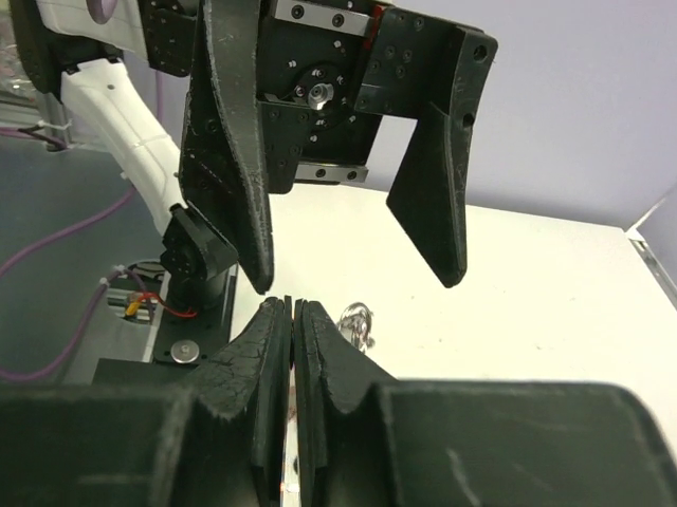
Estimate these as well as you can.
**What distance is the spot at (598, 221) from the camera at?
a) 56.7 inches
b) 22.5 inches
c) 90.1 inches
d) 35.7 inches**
d

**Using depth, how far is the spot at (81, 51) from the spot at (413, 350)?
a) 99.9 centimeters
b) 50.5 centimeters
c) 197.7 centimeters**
b

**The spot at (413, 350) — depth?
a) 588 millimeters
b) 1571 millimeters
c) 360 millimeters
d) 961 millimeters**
a

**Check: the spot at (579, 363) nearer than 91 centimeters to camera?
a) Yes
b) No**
a

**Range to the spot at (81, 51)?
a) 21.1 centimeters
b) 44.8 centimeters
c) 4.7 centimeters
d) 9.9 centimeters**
b

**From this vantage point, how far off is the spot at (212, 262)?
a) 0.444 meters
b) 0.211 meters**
a

